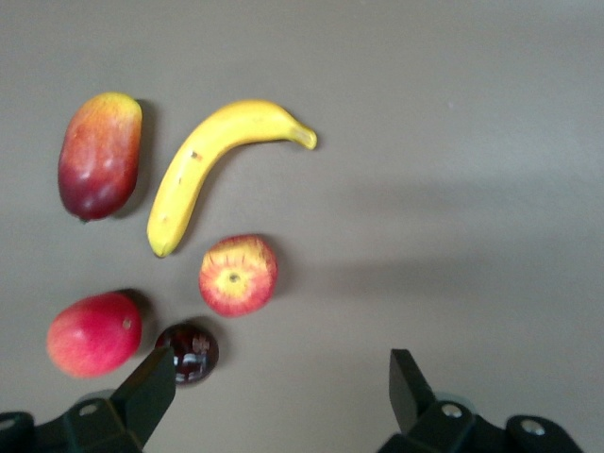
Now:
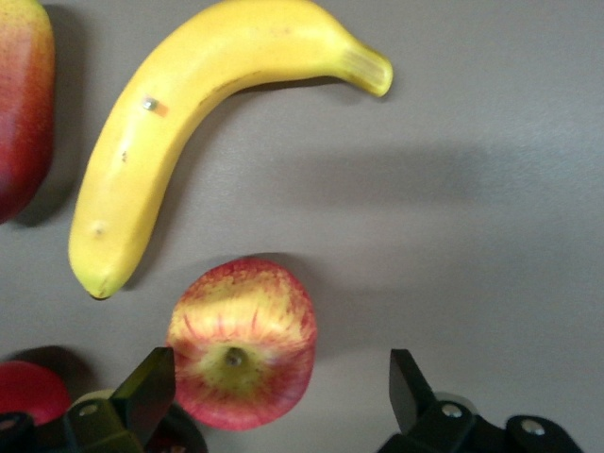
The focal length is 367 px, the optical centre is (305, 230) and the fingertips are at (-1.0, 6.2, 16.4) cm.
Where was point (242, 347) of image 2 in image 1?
[237, 272]
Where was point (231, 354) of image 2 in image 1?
[232, 276]
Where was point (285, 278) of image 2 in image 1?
[260, 243]
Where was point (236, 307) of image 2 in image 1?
[234, 252]
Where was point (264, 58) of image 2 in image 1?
[250, 131]
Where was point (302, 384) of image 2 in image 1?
[267, 293]
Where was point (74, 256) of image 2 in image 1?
[150, 232]
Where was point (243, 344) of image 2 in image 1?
[238, 271]
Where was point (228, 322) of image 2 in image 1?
[231, 259]
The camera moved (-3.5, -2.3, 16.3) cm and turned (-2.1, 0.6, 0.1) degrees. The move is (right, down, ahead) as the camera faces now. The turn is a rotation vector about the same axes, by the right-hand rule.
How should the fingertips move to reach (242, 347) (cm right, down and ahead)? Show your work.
In image 1: (237, 272)
Lens distortion: small
Without the rotation = (237, 272) rotated by (2.1, -0.6, -0.1) degrees = (233, 259)
Parallax in y = 259 - 347 = -88 px
Pixels from centre = 259 - 230 = 29 px
Depth = (focal length * move down - pixels from centre * move ahead) / parallax = (367 * (-2.3) - 29 * 16.3) / (-88) = (-844.1 - 472.7) / (-88) = -1316.8 / (-88) = 15.0 cm
Right of the camera = (x - centre x) * depth / focal length = (242 - 305) * 15.0 / 367 = -2.6 cm
Down from the camera = (y - centre y) * depth / focal length = (347 - 230) * 15.0 / 367 = 4.8 cm
From the fingertips = (right, down, depth) - fingertips = (-2.6, 4.8, 15.0) - (-1.0, 6.2, 16.4) = (-1.6, -1.4, -1.4) cm
If I closed now, would that point be between the fingertips? maybe
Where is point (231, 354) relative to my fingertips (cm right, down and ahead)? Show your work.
In image 1: (232, 276)
Lens distortion: small
Without the rotation = (232, 276) rotated by (2.1, -0.6, -0.1) degrees = (228, 263)
Parallax in y = 263 - 354 = -91 px
Pixels from centre = 263 - 230 = 33 px
Depth = (focal length * move down - pixels from centre * move ahead) / parallax = (367 * (-2.3) - 33 * 16.3) / (-91) = (-844.1 - 537.9) / (-91) = -1382 / (-91) = 15.2 cm
Right of the camera = (x - centre x) * depth / focal length = (231 - 305) * 15.2 / 367 = -3.1 cm
Down from the camera = (y - centre y) * depth / focal length = (354 - 230) * 15.2 / 367 = 5.1 cm
From the fingertips = (right, down, depth) - fingertips = (-3.1, 5.1, 15.2) - (-1.0, 6.2, 16.4) = (-2.1, -1.1, -1.2) cm
If I closed now, would that point be between the fingertips? maybe
